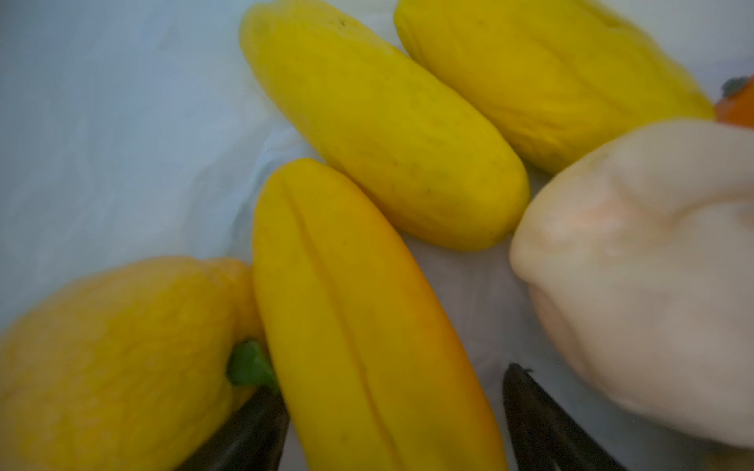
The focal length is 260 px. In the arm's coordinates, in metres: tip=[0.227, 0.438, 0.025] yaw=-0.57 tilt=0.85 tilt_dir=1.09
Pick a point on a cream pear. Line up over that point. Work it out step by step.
Cream pear: pixel (644, 265)
Spot straight below the gripper: (395, 376)
Error right in the picture ≈ 0.059 m
Error up in the picture ≈ 0.026 m
Picture right, in the arm's axes = (cos(yaw), sin(yaw)) = (cos(-0.57), sin(-0.57)) = (0.842, -0.540)
Picture up, in the arm's axes = (-sin(yaw), cos(yaw)) = (0.540, 0.842)
Move = error right * picture right + error up * picture up = 0.059 * (0.842, -0.540) + 0.026 * (0.540, 0.842) = (0.064, -0.010) m
Goal = tip + move = (0.227, 0.438) + (0.064, -0.010) = (0.291, 0.428) m
Length of the move = sqrt(0.064^2 + (-0.010)^2) = 0.065 m
Lined up to begin with (within 0.02 m)? 0.065 >= 0.02, so no
